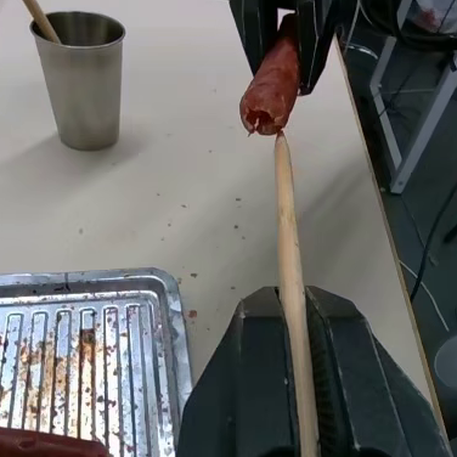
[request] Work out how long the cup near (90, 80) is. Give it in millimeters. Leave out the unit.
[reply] 97
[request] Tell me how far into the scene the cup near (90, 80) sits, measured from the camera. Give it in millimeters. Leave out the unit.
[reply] 322
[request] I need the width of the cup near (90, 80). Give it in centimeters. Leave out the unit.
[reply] 5.1
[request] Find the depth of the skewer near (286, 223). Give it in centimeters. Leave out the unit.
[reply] 10.8
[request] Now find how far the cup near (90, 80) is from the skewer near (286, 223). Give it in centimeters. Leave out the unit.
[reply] 27.2
